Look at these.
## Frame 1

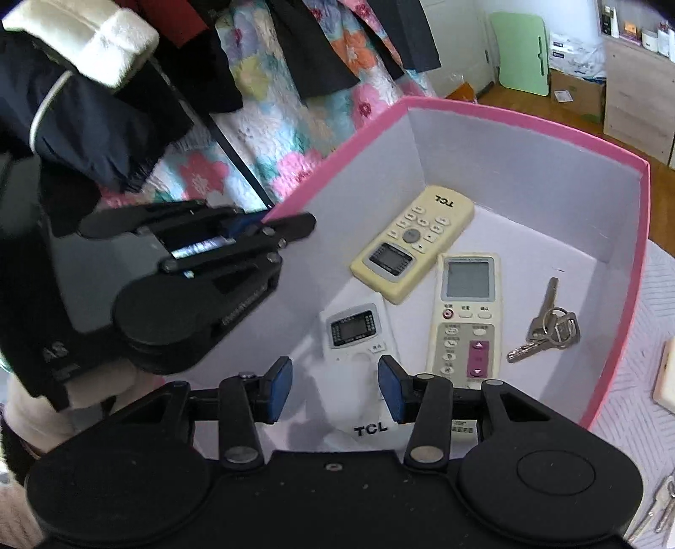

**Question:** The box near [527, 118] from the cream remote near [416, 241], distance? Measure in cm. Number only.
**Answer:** 14.1

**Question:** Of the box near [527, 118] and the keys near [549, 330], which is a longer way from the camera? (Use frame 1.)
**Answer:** keys

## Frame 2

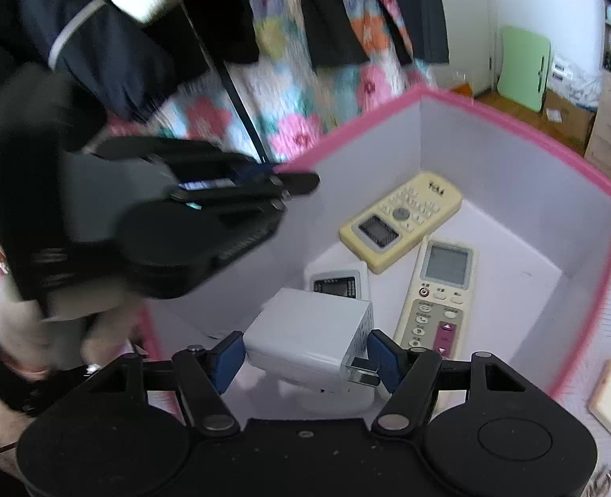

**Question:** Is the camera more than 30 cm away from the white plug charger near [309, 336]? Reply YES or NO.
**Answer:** NO

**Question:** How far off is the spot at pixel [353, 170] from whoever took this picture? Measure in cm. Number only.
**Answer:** 24.1

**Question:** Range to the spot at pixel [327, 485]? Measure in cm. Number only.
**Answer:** 3.8

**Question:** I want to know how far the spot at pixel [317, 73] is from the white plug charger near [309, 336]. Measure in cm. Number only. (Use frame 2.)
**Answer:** 81.1

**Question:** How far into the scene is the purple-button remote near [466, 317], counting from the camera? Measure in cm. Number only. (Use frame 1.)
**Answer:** 21.0

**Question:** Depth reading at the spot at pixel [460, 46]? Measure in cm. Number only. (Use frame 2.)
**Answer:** 133.1

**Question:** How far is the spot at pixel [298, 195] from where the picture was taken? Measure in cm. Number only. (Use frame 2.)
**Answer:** 20.4

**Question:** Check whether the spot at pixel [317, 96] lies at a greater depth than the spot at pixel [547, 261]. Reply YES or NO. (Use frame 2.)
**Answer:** YES

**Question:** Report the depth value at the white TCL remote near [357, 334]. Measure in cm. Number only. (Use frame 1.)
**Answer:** 24.7

